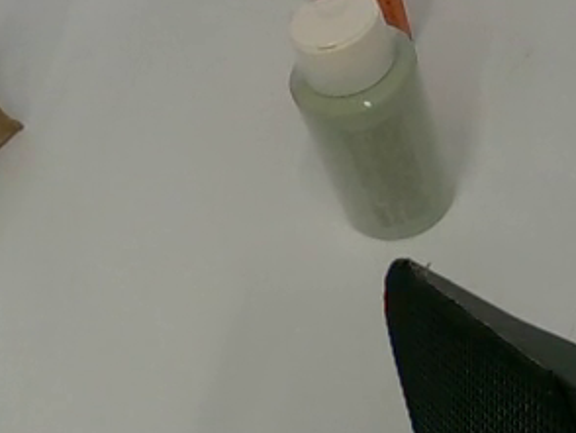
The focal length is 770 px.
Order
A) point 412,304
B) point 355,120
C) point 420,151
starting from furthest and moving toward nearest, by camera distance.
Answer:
point 420,151 > point 355,120 > point 412,304

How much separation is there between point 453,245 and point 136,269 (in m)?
0.214

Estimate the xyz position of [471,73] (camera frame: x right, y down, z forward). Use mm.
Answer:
(124, -99, 550)

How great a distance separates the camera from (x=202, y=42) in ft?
2.188

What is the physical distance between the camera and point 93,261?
1.818 ft

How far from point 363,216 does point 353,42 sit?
0.132 meters

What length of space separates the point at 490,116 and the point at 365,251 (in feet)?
0.412

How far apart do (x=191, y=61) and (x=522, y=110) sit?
0.279 meters

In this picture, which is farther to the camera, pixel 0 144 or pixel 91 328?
pixel 0 144

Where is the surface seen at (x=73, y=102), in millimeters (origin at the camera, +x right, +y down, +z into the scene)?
(-195, -104, 677)

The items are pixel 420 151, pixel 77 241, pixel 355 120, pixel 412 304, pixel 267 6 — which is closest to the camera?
pixel 412 304

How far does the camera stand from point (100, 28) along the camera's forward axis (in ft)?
2.407

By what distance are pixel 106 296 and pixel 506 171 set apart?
0.902ft

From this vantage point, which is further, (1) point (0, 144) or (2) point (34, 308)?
(1) point (0, 144)

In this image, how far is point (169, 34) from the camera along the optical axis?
2.271ft

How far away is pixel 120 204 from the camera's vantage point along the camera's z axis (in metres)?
0.579

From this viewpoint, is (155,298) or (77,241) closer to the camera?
(155,298)

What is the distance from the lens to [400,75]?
39.8cm

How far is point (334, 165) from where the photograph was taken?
1.460 ft

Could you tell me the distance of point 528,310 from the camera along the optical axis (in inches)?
17.18

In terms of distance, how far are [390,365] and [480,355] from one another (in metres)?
0.337

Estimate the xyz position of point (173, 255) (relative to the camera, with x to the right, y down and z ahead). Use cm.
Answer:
(-8.1, 2.7, 53.3)

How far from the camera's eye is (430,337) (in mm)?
131
